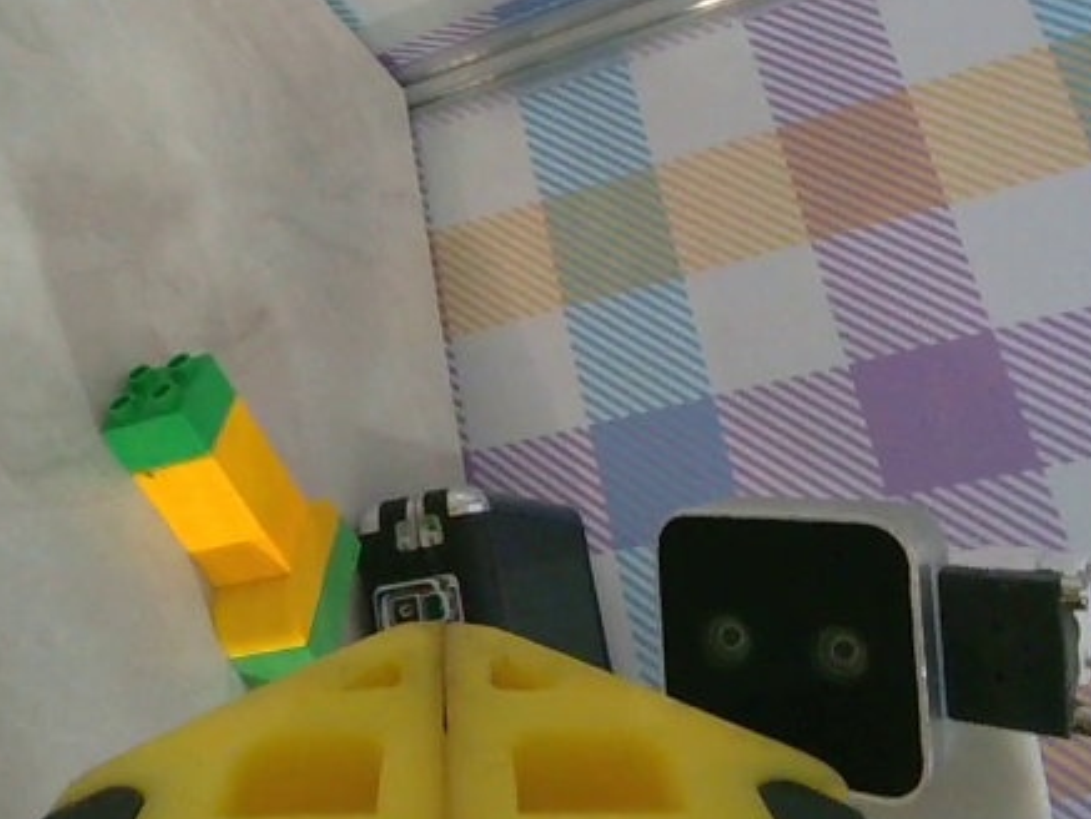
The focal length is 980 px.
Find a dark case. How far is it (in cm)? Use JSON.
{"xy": [468, 555], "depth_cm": 44.0}
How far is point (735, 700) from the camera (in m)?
0.161
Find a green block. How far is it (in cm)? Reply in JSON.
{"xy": [168, 413], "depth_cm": 30.9}
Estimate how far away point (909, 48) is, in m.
0.673
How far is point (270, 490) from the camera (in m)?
0.345
